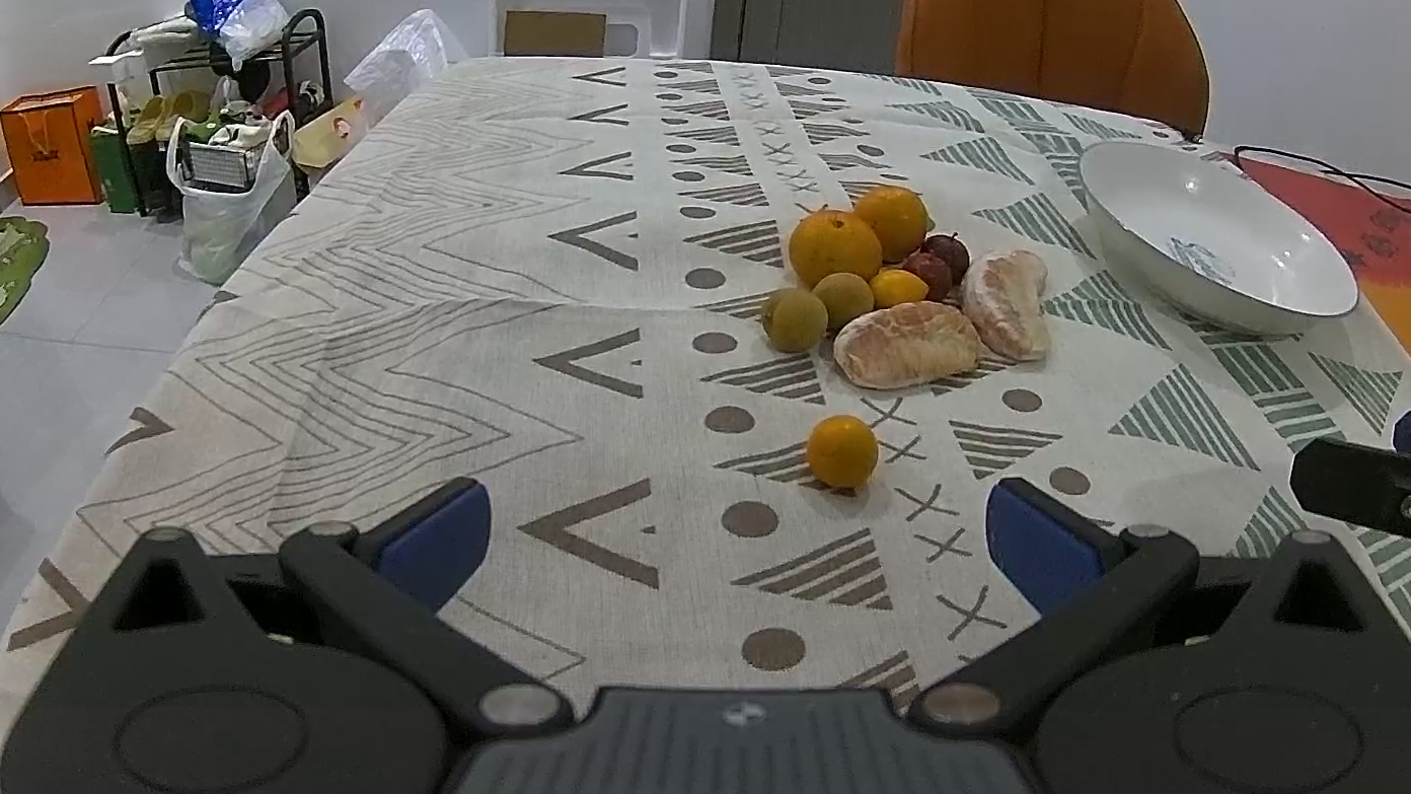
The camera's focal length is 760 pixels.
The real width of the small lone orange is roughly twenty-five millimetres.
Between the small yellow-orange citrus and the small lone orange, the one that comes first in depth is the small lone orange.
The patterned tablecloth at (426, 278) is at a depth of three hundred twenty-eight millimetres.
The segment joining the small lone orange at (841, 452) and the small yellow-orange citrus at (899, 288) has a length of one hundred eight millimetres.
